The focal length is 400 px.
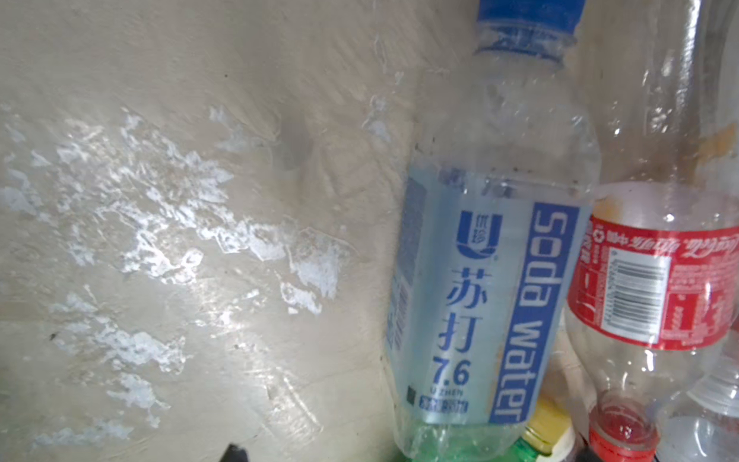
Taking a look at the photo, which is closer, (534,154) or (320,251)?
(534,154)

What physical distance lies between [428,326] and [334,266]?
0.188 ft

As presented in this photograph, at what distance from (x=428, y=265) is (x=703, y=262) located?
0.314ft

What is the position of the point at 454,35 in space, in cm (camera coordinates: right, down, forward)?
(3.3, -7.0, 15.1)

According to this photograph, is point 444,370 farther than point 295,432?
No

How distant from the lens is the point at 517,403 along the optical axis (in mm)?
135

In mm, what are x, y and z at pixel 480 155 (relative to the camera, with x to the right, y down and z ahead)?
(33, -21, 114)

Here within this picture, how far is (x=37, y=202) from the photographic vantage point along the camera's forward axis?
0.148m

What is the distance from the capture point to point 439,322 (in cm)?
12.4

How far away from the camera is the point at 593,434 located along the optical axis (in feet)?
0.616

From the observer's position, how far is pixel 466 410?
5.22 inches

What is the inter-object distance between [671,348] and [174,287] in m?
0.190

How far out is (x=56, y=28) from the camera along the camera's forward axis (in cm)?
13.4

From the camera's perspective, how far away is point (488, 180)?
0.114m

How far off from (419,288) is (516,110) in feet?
0.197

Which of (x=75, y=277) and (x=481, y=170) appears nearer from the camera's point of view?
(x=481, y=170)

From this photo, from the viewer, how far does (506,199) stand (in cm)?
11.6
